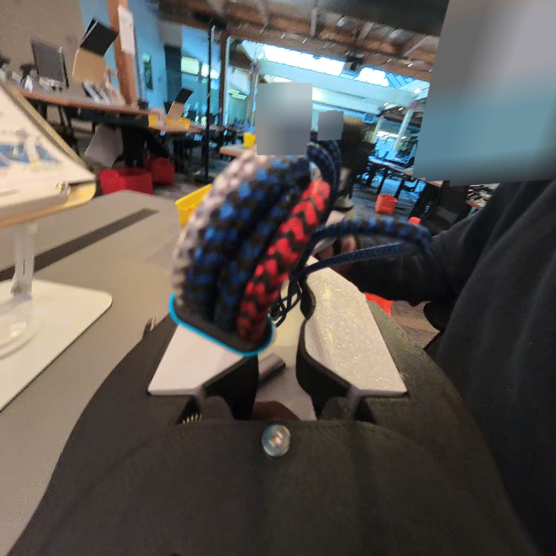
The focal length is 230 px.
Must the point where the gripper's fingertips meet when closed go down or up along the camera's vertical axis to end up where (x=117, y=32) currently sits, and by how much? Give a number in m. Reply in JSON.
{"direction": "up", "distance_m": 1.985}

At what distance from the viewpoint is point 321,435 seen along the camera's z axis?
0.05 metres

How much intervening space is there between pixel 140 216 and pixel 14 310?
41.2 cm

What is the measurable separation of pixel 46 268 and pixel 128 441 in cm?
52.3

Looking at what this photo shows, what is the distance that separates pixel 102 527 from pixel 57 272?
517mm

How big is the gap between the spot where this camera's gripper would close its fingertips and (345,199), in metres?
0.18

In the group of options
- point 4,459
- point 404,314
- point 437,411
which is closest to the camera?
point 437,411

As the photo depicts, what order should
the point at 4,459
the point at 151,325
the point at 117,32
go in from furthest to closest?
the point at 117,32, the point at 151,325, the point at 4,459

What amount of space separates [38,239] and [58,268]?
13.1 cm

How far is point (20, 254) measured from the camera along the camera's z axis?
30.1cm

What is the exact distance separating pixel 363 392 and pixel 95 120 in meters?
2.72

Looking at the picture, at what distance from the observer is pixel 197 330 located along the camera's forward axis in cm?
7.2

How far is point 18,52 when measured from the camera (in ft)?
15.47

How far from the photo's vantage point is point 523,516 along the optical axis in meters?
0.18

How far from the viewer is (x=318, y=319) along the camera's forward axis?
0.08 meters

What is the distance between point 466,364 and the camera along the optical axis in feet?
0.85

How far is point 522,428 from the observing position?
7.65 inches

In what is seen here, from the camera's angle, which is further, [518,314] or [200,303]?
[518,314]

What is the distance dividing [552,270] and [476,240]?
0.17 meters

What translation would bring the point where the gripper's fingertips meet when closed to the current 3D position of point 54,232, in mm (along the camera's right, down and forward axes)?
(-490, -90, 369)

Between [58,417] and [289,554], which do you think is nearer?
[289,554]

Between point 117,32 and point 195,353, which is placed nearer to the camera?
point 195,353

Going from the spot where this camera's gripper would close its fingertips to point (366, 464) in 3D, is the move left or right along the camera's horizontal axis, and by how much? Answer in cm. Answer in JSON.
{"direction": "right", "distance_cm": 1.7}

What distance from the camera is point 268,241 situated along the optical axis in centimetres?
6.8

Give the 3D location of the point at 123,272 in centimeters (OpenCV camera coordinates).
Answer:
(-29.3, -1.1, 44.3)

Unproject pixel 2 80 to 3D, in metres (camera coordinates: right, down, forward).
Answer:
(-0.339, -0.243, 0.287)

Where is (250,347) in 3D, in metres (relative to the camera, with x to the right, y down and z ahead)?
(-0.008, 0.021, 0.070)
